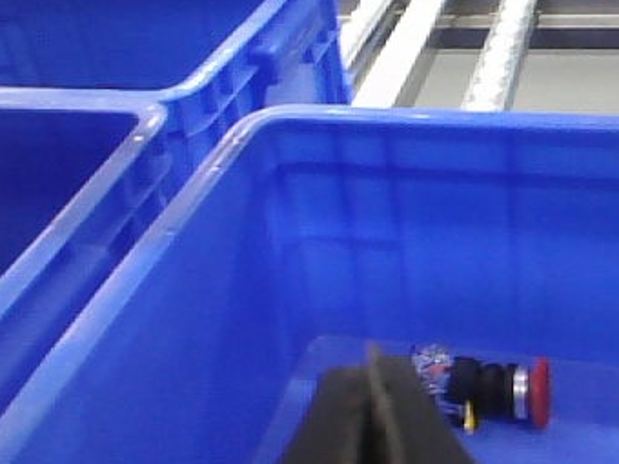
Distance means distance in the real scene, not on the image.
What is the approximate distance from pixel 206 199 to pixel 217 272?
3.8 centimetres

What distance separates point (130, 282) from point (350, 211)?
163mm

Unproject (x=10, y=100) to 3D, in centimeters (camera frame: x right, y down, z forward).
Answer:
(-17.9, -7.9, 54.6)

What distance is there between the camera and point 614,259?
469 mm

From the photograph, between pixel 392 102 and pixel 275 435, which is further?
pixel 392 102

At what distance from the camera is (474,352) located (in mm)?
536

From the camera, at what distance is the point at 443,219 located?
48.8cm

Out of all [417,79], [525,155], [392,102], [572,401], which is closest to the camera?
[525,155]

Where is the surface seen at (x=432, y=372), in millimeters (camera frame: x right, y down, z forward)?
(67, 76, 492)

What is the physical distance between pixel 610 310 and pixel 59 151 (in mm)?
334

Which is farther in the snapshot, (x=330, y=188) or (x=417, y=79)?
(x=417, y=79)

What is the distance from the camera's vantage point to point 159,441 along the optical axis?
0.401 metres

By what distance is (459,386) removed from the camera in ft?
1.587

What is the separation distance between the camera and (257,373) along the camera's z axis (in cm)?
49.7

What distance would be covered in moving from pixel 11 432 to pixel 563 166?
11.08 inches

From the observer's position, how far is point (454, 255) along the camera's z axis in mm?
501

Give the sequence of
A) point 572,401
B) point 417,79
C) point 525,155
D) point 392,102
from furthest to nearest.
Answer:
point 417,79 > point 392,102 > point 572,401 > point 525,155

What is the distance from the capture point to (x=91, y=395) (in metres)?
0.349

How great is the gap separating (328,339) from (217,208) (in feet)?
0.512

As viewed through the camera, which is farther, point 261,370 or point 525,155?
point 261,370

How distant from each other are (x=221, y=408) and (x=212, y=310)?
5.2 cm

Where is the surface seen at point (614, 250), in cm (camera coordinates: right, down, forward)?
(16.0, 1.0, 46.5)

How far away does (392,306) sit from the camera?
1.764ft
